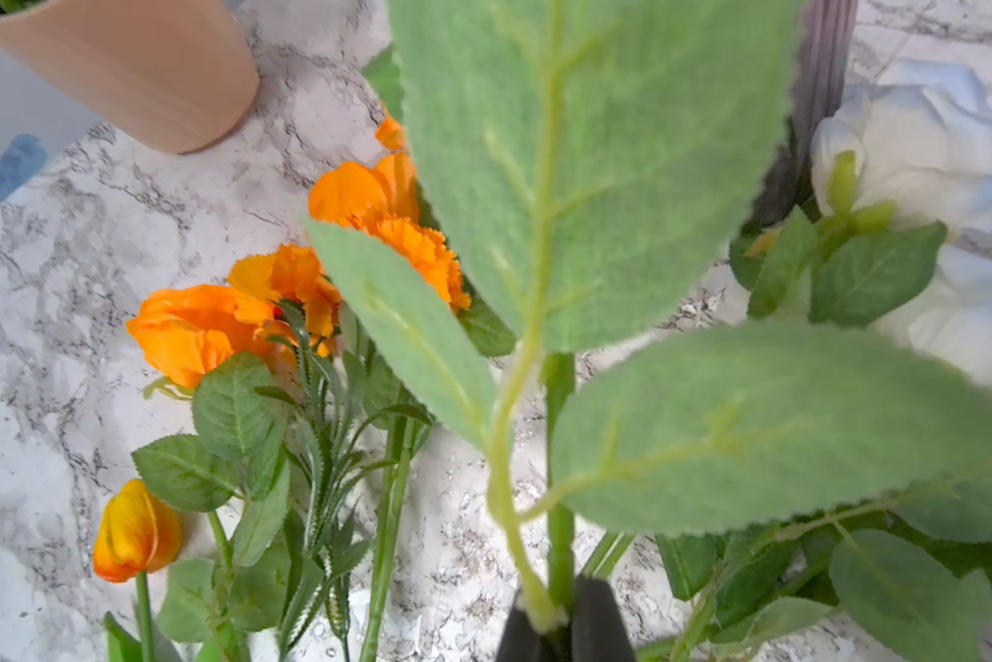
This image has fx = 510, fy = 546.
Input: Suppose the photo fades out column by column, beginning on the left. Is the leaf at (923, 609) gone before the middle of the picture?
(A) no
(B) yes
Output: (A)
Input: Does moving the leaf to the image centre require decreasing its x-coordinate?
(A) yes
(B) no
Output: (A)
